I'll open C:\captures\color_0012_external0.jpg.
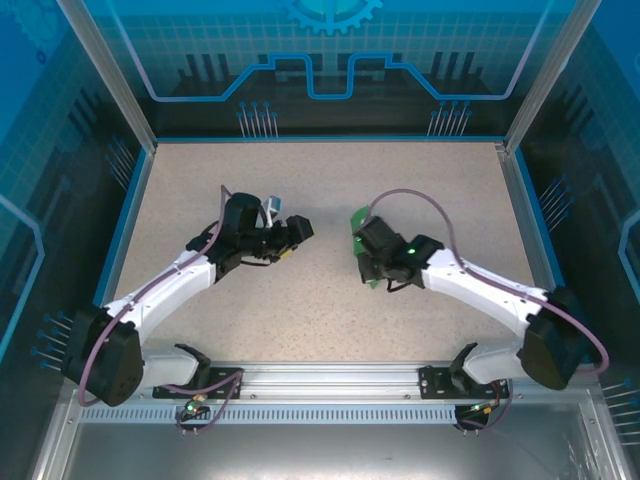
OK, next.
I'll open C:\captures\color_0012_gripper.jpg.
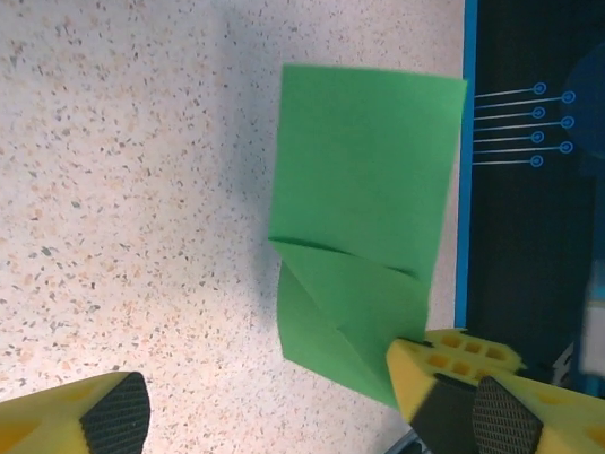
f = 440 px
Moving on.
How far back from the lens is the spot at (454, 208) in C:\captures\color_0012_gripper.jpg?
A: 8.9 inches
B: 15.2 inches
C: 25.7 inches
C: 25.7 inches
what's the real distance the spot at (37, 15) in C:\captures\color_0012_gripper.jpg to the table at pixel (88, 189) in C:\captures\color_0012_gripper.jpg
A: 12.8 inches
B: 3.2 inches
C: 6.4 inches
B: 3.2 inches
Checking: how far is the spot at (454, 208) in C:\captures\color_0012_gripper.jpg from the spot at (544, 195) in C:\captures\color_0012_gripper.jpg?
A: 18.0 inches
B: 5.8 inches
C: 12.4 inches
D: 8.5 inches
B: 5.8 inches
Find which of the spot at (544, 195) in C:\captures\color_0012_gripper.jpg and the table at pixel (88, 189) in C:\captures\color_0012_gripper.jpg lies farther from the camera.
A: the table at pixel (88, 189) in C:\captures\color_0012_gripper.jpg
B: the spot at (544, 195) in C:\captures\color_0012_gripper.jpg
B: the spot at (544, 195) in C:\captures\color_0012_gripper.jpg
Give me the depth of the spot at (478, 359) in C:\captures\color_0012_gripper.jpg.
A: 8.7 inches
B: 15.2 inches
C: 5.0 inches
A: 8.7 inches
